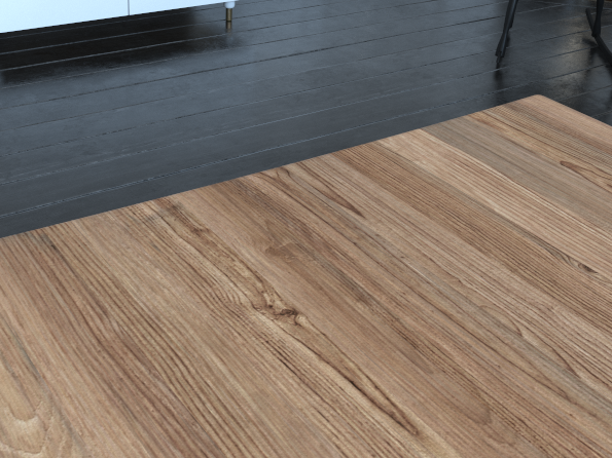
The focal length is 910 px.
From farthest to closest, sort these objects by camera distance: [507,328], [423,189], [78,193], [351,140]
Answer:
[351,140] > [78,193] > [423,189] > [507,328]

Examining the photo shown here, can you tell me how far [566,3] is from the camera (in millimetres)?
4518

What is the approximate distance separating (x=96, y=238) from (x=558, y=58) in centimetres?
313

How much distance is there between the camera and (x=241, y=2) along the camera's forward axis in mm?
4221

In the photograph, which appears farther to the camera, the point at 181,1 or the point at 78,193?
the point at 181,1

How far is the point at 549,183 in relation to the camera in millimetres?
1196

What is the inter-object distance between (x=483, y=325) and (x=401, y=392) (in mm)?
140

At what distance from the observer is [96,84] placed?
128 inches

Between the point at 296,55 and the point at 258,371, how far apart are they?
290 cm

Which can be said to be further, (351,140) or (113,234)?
(351,140)

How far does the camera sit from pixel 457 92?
3367 mm

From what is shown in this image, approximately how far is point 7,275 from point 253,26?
311 centimetres

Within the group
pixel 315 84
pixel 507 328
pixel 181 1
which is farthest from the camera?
pixel 181 1

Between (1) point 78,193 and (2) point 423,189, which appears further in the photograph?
(1) point 78,193

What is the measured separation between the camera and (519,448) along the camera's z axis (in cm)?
78

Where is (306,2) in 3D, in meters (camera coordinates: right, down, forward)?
(0.00, -1.09, 4.28)

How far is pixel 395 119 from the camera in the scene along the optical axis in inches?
123

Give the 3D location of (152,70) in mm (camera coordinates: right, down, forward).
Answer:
(-581, -601, 3403)

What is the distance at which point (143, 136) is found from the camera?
2.90 m

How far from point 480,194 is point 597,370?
342 millimetres

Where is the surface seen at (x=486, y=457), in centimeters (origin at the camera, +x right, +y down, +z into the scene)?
(15, 19, 77)

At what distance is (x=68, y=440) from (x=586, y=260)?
0.60m

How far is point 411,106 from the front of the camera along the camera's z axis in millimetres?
3233
